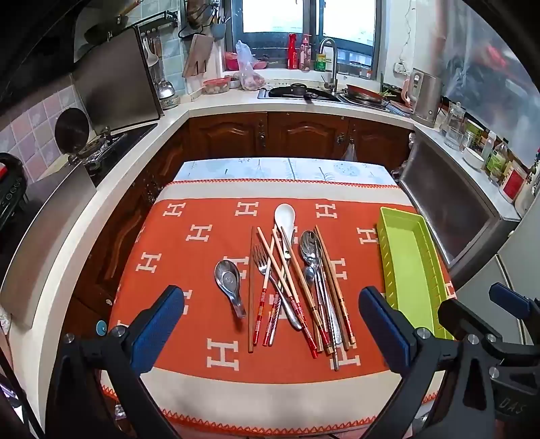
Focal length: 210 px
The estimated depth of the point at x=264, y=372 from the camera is 23.7 cm.
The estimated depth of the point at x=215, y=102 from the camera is 81.1 cm.
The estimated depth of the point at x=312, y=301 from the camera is 30.0 cm.
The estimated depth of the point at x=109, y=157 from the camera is 48.4 cm.
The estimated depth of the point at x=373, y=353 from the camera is 24.5 cm.
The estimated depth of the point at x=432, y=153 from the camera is 67.2 cm.
